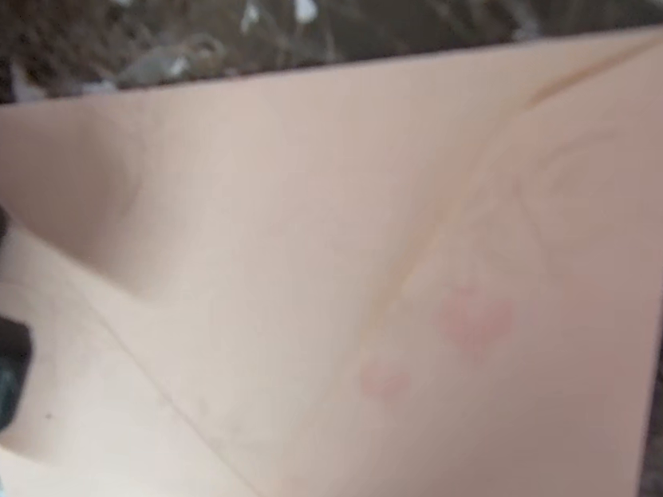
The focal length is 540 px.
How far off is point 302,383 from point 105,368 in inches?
1.33

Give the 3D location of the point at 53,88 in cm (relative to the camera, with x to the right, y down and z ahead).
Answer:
(-3.7, -2.0, 7.4)

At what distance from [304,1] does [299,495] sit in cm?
6.6

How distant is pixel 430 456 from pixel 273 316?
2.9 centimetres

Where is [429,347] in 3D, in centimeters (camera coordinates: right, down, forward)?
(1.3, 1.2, 7.0)

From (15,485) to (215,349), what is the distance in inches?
2.31

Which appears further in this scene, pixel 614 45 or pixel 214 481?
pixel 214 481

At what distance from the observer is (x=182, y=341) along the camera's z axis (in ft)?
0.262

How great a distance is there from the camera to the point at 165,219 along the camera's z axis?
75mm

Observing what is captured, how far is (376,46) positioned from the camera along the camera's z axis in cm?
6.2

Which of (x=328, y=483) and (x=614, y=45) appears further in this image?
(x=328, y=483)

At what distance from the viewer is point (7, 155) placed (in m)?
0.079

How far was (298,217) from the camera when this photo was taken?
69 millimetres

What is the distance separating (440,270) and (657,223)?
0.079 feet

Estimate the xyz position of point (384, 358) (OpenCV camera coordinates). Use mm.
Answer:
(7, 14, 72)

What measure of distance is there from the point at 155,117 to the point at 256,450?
0.158 feet

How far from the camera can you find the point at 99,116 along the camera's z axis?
2.89 inches

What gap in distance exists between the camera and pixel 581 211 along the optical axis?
0.061m

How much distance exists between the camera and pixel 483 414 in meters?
0.071

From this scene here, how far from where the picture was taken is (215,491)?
87 mm
